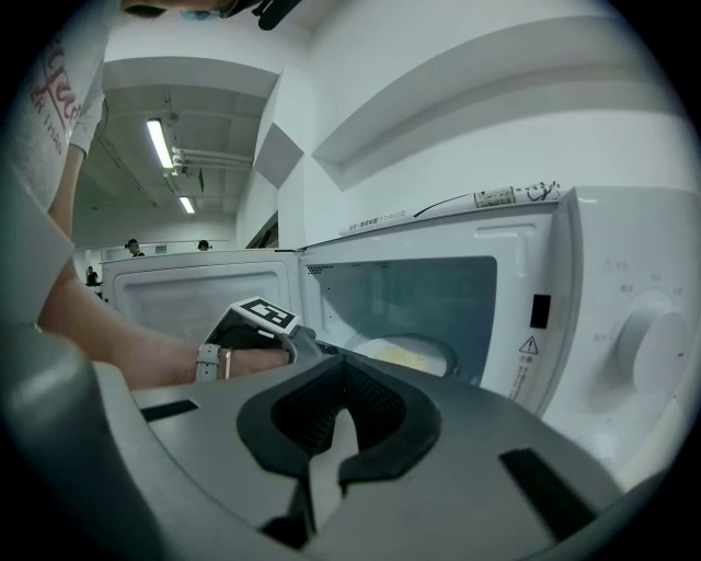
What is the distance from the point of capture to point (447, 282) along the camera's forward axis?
14.07 inches

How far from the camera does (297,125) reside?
0.582 meters

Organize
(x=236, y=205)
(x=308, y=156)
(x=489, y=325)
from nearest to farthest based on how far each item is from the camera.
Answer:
(x=489, y=325), (x=308, y=156), (x=236, y=205)

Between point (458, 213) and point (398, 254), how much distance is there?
0.064 m

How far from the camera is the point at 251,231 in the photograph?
84.22 inches

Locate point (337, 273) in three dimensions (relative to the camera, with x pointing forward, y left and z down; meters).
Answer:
(0.360, 0.025, -0.006)

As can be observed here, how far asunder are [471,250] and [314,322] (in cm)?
29.2

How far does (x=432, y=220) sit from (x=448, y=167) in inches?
16.55

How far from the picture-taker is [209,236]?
3993 mm

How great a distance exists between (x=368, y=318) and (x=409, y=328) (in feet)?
0.385

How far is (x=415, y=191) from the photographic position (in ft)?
1.537

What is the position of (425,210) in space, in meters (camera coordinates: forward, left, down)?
(0.135, -0.068, -0.058)

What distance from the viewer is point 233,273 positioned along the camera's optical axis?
0.768ft

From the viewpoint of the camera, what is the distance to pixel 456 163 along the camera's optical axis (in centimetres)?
35.9

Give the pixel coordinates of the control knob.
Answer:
(646,339)

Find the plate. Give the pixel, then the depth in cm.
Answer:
(405, 352), 26.2 cm

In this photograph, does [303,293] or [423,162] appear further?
[423,162]

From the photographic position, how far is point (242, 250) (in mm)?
230
